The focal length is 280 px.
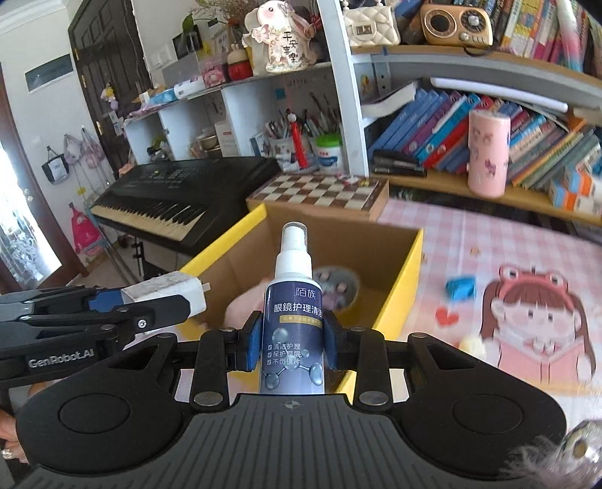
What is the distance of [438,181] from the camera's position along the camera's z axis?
20.80 inches

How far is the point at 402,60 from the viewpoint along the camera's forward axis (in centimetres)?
48.3

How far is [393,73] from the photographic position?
0.629 meters

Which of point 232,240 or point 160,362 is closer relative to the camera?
point 160,362

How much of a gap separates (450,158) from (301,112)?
1.673 feet

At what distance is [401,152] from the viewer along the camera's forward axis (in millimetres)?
582

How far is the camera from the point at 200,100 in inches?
41.73

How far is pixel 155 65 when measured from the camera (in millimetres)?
1091

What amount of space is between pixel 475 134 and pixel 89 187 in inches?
102.75

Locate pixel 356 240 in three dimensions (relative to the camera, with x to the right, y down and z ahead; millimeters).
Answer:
(83, -12, 348)

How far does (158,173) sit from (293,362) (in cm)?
105.9

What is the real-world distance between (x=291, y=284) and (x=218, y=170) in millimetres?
729

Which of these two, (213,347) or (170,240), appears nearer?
(213,347)

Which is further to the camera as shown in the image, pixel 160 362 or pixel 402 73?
pixel 402 73

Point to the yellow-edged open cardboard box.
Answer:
[399, 260]

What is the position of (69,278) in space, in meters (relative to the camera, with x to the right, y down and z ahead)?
(-2.029, 0.265, 1.984)

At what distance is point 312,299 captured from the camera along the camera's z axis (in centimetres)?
13.0

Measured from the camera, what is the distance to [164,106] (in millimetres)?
899
